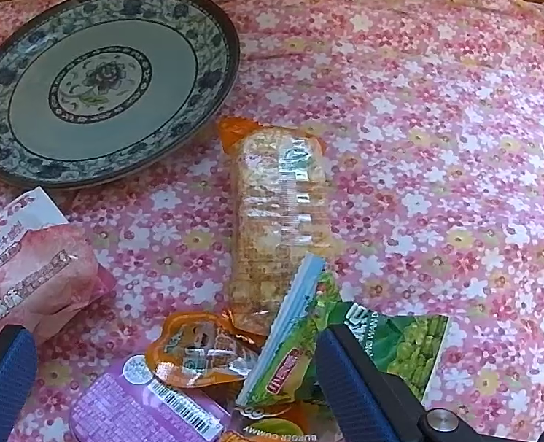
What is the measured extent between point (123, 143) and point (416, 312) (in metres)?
0.169

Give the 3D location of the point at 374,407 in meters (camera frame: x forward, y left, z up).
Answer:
(0.085, -0.022, -0.038)

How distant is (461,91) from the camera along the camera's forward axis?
258 millimetres

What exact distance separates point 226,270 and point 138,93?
124 millimetres

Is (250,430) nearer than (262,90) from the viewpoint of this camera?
Yes

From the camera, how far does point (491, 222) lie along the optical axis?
0.666ft

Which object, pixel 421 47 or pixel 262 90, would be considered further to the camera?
pixel 421 47

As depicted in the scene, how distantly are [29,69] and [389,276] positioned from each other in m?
0.258

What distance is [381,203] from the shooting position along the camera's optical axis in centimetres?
21.3

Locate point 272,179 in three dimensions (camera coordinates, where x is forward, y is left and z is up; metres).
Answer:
(0.191, 0.000, 0.018)

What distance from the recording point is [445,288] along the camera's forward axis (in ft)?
0.621

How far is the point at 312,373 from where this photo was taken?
14.8cm

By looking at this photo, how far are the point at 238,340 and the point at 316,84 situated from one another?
0.154 metres

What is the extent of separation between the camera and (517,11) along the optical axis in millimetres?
277

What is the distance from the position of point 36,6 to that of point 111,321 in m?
0.250

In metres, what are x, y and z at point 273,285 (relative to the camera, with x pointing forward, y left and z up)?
(0.174, -0.001, -0.025)

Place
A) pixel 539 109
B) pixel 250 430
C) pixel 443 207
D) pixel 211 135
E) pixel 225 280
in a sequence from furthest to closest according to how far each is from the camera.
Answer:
pixel 539 109 > pixel 211 135 > pixel 443 207 > pixel 225 280 > pixel 250 430

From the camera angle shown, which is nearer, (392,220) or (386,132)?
(392,220)

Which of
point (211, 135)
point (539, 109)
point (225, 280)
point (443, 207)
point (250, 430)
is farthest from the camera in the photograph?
point (539, 109)

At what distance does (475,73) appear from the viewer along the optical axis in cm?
27.0

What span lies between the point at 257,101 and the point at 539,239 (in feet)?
0.556

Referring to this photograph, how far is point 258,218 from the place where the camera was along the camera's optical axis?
18.3 centimetres

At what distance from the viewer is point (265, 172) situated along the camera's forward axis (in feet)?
0.632
